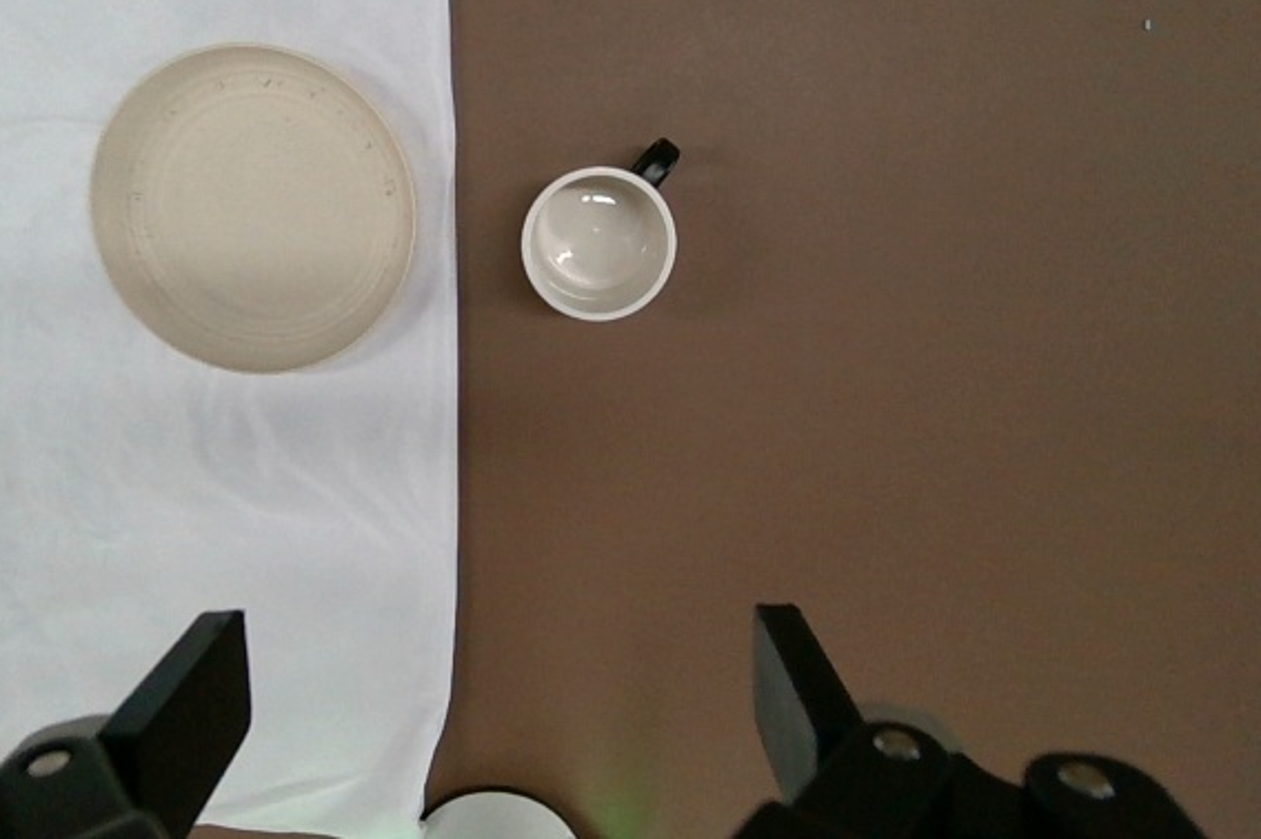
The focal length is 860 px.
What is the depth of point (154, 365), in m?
0.627
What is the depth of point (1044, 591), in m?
0.653
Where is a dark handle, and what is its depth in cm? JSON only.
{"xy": [658, 160], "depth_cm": 57.7}
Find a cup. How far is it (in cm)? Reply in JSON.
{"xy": [600, 229], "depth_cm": 60.7}
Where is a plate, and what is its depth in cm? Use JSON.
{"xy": [249, 189], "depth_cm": 60.2}
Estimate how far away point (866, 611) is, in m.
0.659
